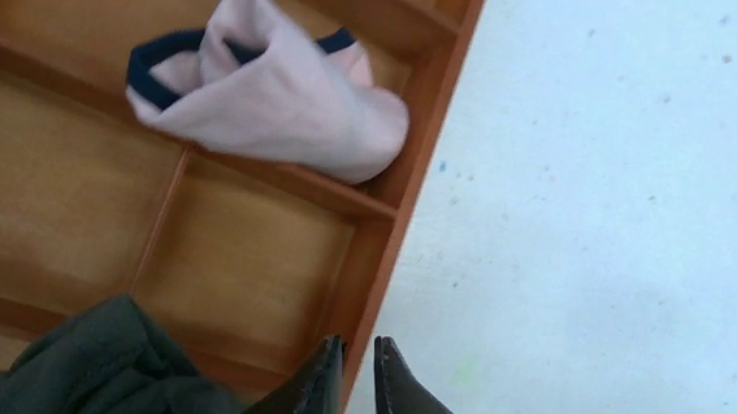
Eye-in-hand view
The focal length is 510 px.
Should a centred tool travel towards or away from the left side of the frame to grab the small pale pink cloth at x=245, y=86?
Towards.
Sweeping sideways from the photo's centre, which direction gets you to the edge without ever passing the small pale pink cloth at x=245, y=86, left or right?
Right.
